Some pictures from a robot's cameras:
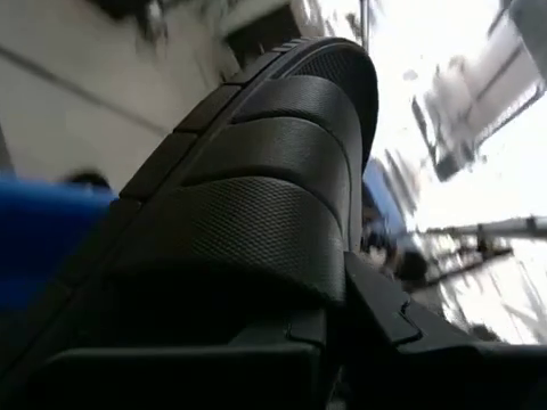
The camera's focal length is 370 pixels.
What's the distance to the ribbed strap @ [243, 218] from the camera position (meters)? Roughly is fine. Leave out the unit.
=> 0.08
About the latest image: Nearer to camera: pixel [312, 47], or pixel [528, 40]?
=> pixel [312, 47]
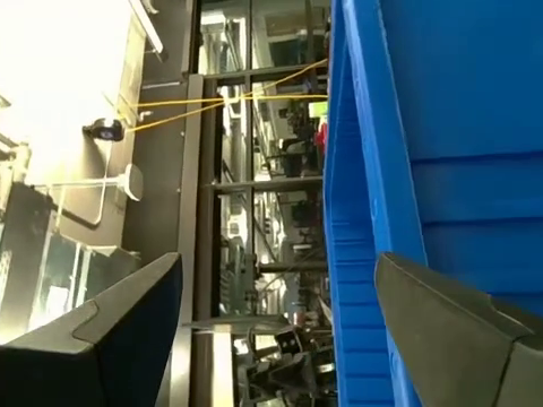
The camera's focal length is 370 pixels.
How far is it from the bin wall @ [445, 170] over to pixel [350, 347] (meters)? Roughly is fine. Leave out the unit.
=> 0.43
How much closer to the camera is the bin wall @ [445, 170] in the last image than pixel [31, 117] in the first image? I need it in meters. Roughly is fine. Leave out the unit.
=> 1.74
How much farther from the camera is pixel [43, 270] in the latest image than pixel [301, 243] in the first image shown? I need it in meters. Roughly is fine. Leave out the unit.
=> 2.29
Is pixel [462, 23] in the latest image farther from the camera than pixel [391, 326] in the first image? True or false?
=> True.
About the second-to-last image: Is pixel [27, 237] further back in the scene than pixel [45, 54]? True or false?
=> False.
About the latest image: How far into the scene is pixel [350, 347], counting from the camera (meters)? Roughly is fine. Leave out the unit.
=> 0.54
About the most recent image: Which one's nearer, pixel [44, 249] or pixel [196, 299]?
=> pixel [44, 249]
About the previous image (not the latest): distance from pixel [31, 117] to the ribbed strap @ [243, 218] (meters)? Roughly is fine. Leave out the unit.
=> 2.22
